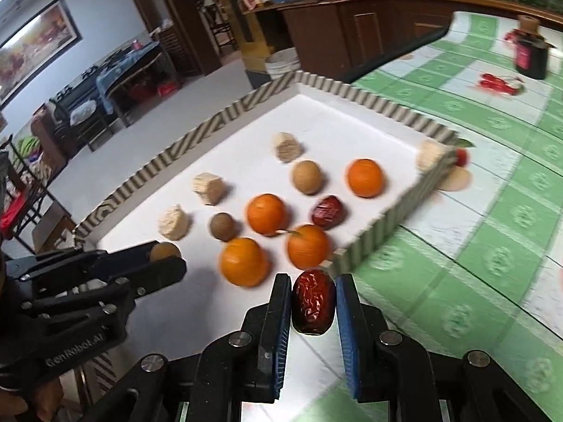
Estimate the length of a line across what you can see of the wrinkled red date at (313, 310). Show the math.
Physical size: about 2.7 cm
Edges: (313, 268), (313, 335)
Size in the image = 335 - 268 = 67 px
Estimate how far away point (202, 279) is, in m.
0.212
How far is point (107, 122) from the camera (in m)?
3.002
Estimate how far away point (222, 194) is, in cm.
26.3
